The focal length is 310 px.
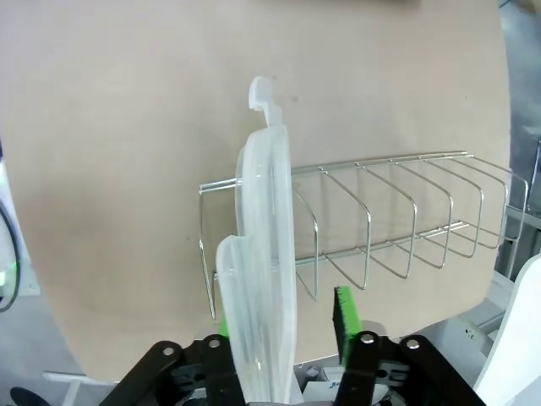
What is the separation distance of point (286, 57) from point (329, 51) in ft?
0.122

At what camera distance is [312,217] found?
26.1 centimetres

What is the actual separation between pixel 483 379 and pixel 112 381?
0.658 meters

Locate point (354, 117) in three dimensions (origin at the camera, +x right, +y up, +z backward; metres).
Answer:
(0.076, 0.081, -0.244)

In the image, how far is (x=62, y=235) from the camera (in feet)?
0.834

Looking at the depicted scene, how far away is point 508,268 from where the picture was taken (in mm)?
1311

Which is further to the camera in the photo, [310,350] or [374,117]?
[310,350]

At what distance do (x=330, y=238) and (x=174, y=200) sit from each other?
14.1cm

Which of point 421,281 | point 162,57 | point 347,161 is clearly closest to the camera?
point 162,57

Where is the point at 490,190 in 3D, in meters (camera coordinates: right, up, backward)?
(0.247, 0.024, -0.274)

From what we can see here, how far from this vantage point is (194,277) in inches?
10.82

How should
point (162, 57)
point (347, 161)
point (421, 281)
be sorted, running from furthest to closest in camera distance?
1. point (421, 281)
2. point (347, 161)
3. point (162, 57)

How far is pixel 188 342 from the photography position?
0.965 ft

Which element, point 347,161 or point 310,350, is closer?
point 347,161

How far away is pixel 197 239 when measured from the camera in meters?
0.265

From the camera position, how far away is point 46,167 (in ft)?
0.772

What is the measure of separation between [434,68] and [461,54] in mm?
42

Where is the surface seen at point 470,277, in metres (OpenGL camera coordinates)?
(0.243, -0.076, -0.303)

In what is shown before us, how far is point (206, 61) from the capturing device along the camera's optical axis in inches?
8.83

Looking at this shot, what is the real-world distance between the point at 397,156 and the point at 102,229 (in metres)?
0.276

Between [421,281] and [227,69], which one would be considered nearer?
[227,69]

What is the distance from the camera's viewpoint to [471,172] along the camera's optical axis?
0.873ft

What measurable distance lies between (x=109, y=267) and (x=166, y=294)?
0.062 meters
